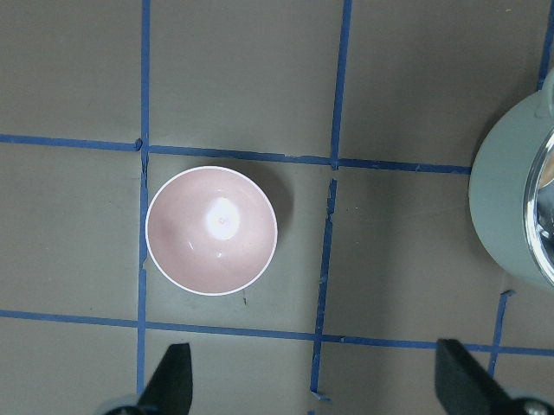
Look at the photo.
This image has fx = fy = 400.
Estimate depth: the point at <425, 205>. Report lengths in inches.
20.2in
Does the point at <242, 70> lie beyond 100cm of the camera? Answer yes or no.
No
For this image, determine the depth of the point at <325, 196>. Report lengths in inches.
20.2in
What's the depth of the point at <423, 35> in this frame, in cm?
47.8cm
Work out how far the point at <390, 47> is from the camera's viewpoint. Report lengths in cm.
48.1cm
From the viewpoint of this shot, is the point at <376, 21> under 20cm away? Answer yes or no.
No
